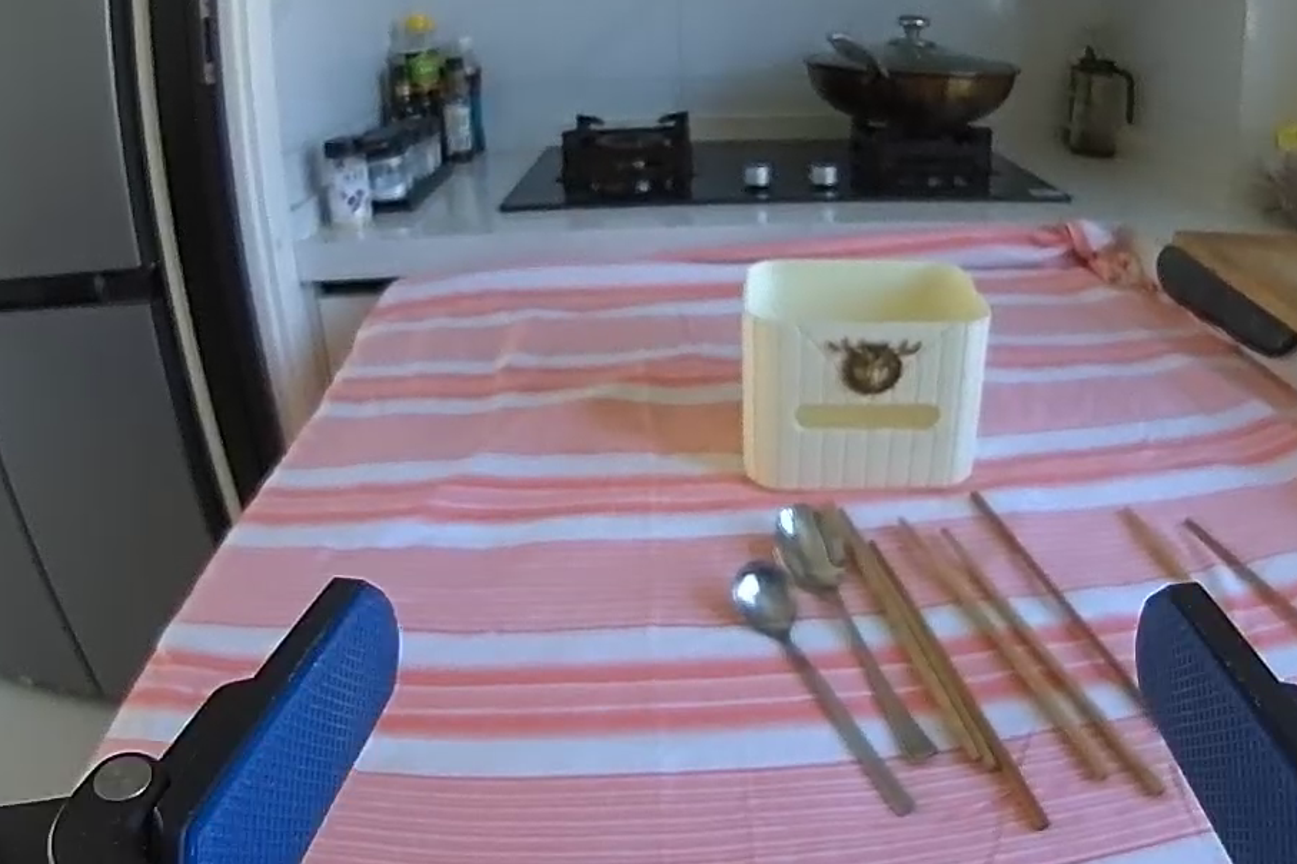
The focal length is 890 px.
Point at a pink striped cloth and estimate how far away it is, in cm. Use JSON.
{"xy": [598, 846], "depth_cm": 32.7}
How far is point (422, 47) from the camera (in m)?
1.325
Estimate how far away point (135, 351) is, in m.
0.928
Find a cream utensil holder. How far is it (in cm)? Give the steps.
Pixel: (860, 355)
Edge pixels: (742, 375), (983, 375)
Size in the image = 983 - 742 = 241 px
Physical size: about 15.7 cm
Depth = focal length * physical size / size in the image = 890 * 15.7 / 241 = 58.0 cm
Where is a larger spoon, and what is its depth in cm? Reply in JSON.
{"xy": [812, 550], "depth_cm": 51.2}
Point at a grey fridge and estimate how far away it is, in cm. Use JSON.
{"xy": [113, 524], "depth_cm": 102.0}
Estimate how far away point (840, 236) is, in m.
1.004
